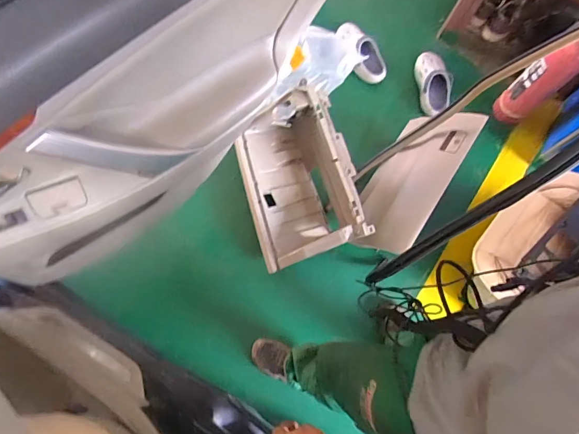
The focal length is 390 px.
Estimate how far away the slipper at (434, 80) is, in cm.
156.0
